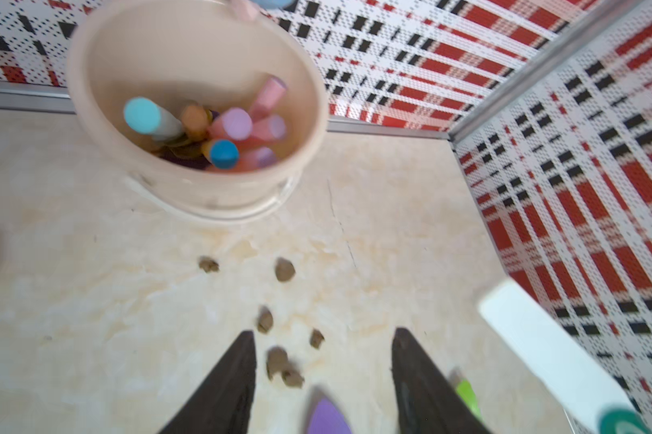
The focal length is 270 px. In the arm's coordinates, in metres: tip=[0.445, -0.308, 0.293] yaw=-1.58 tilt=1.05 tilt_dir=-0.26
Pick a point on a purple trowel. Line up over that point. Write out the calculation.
Purple trowel: at (327, 416)
Going straight down, the gripper lands at: (227, 354)
Gap right in the picture ≈ 0.122 m
Gap up in the picture ≈ -0.060 m
Picture right, in the arm's axes = (cos(yaw), sin(yaw)) = (cos(-1.58), sin(-1.58)) = (-0.009, -1.000)
Picture up, in the arm's axes = (-sin(yaw), cos(yaw)) = (1.000, -0.009)
Move = gap right * picture right + gap up * picture up = 0.122 * (-0.009, -1.000) + (-0.060) * (1.000, -0.009) = (-0.061, -0.121) m
Goal = tip + move = (0.445, -0.308) + (-0.061, -0.121) = (0.384, -0.429) m
Distance to move = sqrt((-0.061)^2 + (-0.121)^2) = 0.136 m
Lined up already (within 0.02 m)? 0.136 >= 0.02, so no
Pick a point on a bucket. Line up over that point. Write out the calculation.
Bucket: at (163, 46)
Going straight down, the gripper lands at: (227, 354)
Gap right in the picture ≈ -0.126 m
Gap up in the picture ≈ 0.261 m
Picture right, in the arm's axes = (cos(yaw), sin(yaw)) = (cos(-1.58), sin(-1.58)) = (-0.009, -1.000)
Picture up, in the arm's axes = (-sin(yaw), cos(yaw)) = (1.000, -0.009)
Move = gap right * picture right + gap up * picture up = -0.126 * (-0.009, -1.000) + 0.261 * (1.000, -0.009) = (0.262, 0.124) m
Goal = tip + move = (0.445, -0.308) + (0.262, 0.124) = (0.707, -0.184) m
Distance to move = sqrt(0.262^2 + 0.124^2) = 0.290 m
Lined up already (within 0.02 m)? 0.290 >= 0.02, so no
